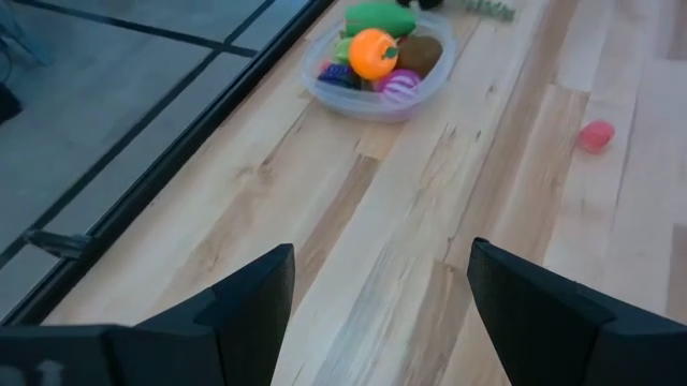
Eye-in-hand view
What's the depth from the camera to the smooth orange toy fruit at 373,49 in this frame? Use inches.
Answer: 14.8 in
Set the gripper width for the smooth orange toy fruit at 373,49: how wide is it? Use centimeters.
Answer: 5.3 cm
